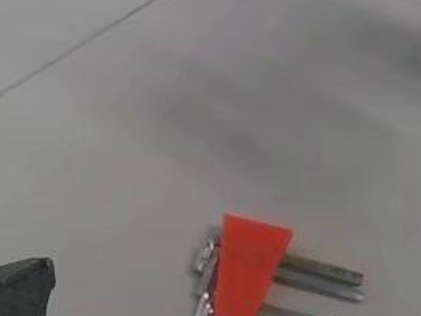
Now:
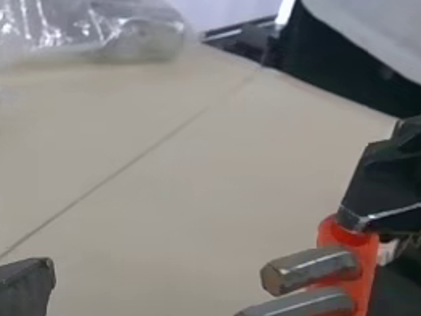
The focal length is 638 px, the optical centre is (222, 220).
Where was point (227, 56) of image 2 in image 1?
out of view
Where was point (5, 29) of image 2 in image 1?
out of view
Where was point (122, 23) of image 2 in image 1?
out of view
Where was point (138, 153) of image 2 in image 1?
out of view
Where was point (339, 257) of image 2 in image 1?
moved
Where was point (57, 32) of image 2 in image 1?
out of view
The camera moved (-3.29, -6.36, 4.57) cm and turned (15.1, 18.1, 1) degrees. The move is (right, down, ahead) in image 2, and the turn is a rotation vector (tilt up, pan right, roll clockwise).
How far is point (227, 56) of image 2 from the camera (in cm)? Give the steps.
Match in image 1: out of view, so can't triangulate
Depth ≈ 79.6 cm
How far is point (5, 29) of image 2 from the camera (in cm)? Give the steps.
Match in image 1: out of view, so can't triangulate
Depth ≈ 59.8 cm
